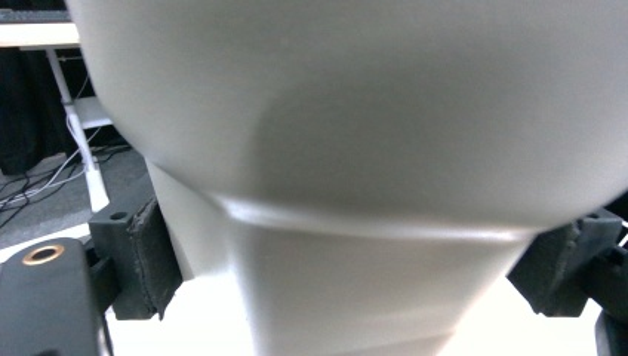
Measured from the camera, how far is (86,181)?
161.1cm

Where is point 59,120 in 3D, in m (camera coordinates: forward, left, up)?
(1.608, 1.283, 0.290)

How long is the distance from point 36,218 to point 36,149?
425 millimetres

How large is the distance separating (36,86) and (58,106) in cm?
11.7

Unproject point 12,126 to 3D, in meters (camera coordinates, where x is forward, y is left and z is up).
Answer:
(1.495, 1.412, 0.241)

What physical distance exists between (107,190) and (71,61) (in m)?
0.624

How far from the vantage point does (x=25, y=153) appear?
1575 millimetres

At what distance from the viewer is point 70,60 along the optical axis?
147.8cm

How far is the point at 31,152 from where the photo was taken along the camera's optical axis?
159.0cm

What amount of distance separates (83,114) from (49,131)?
25.0 cm

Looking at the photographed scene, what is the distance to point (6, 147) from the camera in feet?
4.964

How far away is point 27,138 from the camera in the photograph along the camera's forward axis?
1560 millimetres

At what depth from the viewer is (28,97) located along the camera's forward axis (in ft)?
4.933

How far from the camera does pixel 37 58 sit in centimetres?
145.6

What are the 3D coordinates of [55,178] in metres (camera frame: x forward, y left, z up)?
(1.611, 1.308, -0.002)

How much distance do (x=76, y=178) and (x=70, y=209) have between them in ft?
0.809

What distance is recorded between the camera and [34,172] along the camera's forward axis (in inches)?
63.81
